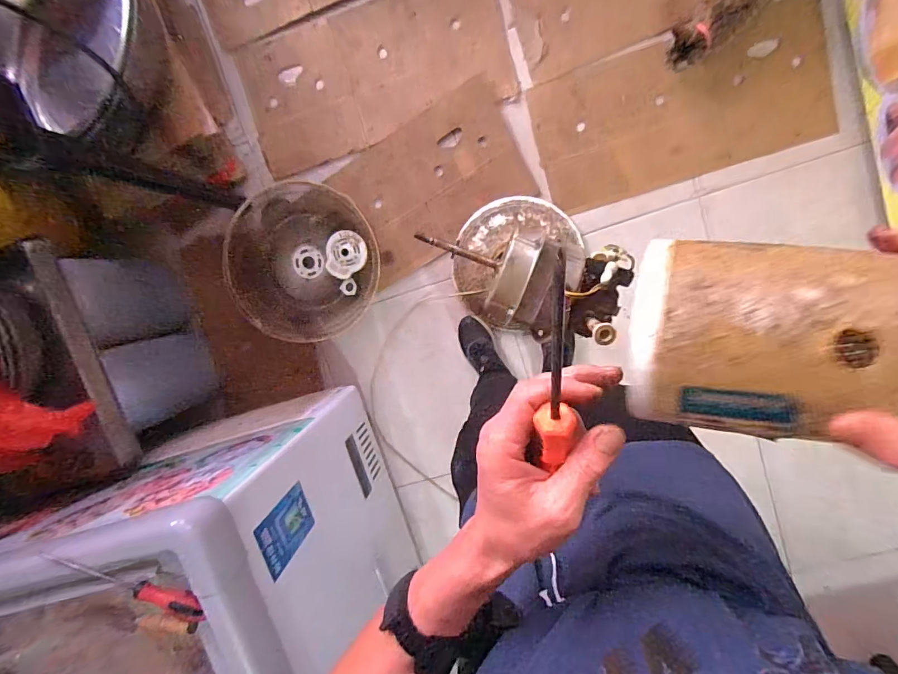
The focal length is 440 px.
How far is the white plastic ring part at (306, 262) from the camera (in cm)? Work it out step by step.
Endpoints: (307, 244), (307, 279)
True size ≈ 10.3 cm
Size in pixels = 279 - 244 = 35 px
Depth = focal length · true size / size in pixels = 440 · 10.3 / 35 = 129.5 cm
